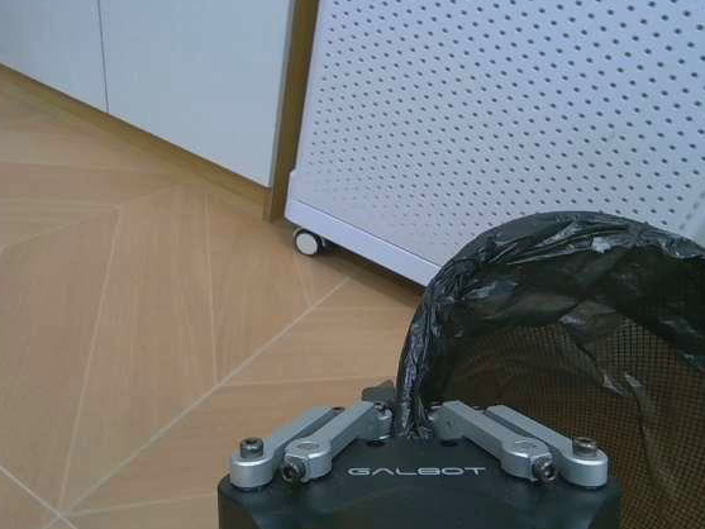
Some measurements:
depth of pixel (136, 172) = 99.1 cm
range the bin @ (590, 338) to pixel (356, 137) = 53.0 cm
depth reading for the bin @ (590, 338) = 24.4 cm
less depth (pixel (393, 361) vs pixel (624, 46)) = pixel (624, 46)
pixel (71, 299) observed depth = 66.9 cm
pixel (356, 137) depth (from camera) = 71.3 cm
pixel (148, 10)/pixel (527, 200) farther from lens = pixel (148, 10)
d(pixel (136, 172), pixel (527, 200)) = 74.5 cm
